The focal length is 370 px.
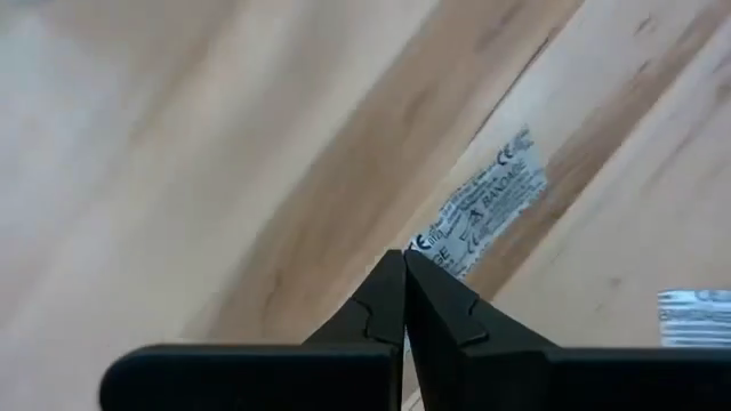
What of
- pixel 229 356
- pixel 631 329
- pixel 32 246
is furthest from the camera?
pixel 32 246

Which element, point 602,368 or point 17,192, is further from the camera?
point 17,192

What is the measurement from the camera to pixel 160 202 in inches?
5.92

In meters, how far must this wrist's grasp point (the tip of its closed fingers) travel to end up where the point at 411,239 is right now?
0.03

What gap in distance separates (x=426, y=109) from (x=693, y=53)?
96 millimetres

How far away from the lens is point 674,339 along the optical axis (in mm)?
131

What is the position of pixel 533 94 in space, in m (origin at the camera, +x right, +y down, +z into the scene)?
(0.062, -0.042, 0.136)

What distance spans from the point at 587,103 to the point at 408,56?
68mm

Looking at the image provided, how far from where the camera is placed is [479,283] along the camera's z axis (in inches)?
5.46

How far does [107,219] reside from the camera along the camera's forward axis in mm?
153

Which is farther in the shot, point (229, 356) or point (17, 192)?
point (17, 192)

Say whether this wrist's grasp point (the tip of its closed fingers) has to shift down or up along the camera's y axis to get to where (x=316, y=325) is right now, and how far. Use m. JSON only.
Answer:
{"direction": "down", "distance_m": 0.027}

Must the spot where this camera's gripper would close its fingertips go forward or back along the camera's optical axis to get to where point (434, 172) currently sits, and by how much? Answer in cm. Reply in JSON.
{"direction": "forward", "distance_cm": 3.0}

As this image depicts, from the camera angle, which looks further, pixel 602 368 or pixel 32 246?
pixel 32 246

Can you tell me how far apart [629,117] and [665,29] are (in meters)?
0.03

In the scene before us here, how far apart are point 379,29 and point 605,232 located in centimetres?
11.4

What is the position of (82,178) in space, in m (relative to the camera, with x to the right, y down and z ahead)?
(-0.120, -0.013, 0.154)

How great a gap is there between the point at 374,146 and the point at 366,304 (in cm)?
8.2

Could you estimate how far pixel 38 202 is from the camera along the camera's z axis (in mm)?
155

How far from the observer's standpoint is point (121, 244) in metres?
0.15

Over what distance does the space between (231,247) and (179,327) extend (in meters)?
0.04

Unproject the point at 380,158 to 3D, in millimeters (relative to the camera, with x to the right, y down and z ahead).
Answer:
(5, -19, 142)

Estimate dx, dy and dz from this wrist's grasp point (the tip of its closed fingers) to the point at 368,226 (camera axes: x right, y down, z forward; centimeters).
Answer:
(-1.0, -1.2, 3.3)

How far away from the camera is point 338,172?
0.14 metres

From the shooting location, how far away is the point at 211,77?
148 mm

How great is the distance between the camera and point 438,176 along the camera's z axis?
140 millimetres

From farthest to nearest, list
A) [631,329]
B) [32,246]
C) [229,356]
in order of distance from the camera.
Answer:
[32,246] > [631,329] > [229,356]
